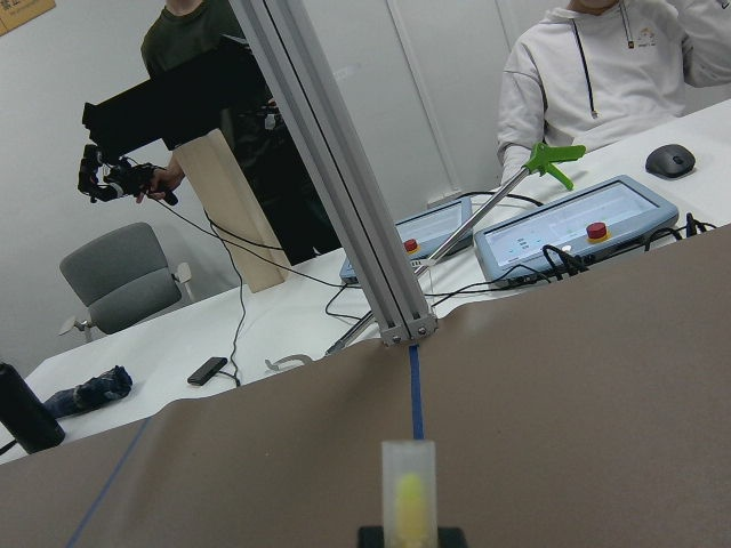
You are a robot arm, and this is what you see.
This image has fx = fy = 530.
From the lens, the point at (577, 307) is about 0.57 m away.
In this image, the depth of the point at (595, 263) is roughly 0.82 m.
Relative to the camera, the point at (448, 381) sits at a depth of 0.55 m.
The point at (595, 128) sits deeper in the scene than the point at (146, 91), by 0.32 m.
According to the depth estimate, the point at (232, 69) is 1.11 m from the camera.
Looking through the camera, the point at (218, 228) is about 1.27 m away.
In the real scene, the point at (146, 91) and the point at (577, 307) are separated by 1.00 m, point to point.
